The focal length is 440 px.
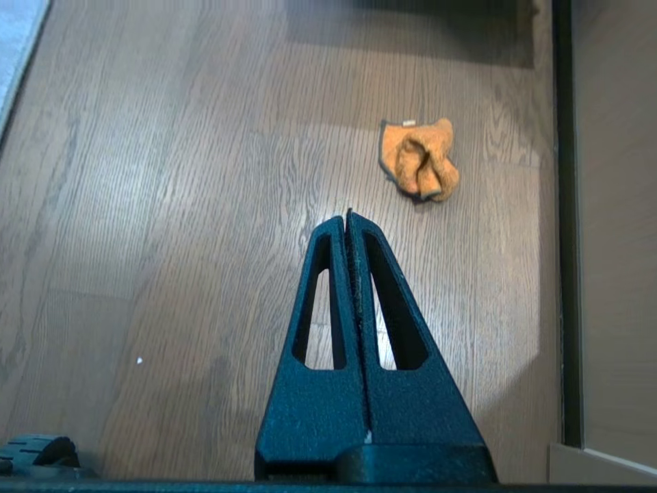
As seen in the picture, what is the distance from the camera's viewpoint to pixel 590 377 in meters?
0.584

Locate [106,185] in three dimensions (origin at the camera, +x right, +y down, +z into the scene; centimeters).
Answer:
(-35.6, -9.7, 68.3)

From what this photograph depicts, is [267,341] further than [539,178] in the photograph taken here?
No

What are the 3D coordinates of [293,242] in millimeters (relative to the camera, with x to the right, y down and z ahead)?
(-56, -8, 679)

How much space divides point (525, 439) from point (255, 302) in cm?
43.0

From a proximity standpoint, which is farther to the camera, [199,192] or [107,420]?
[199,192]

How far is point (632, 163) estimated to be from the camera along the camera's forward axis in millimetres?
566

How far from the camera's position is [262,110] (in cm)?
73.5

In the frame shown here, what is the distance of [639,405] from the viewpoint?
49.5 cm

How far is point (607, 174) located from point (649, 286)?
7.06 inches

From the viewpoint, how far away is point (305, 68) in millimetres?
763

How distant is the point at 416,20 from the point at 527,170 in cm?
34.0

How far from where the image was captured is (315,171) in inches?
28.04

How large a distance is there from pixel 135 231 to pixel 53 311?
6.54 inches

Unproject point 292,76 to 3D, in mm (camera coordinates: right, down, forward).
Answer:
(-65, -294, 757)

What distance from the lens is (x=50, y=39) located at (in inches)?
29.43

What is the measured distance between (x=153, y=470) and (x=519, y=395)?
519 mm

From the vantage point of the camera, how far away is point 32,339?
0.616 meters

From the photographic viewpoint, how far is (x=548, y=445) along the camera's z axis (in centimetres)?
62.3

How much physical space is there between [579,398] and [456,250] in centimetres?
25.7

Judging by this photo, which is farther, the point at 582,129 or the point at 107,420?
the point at 582,129
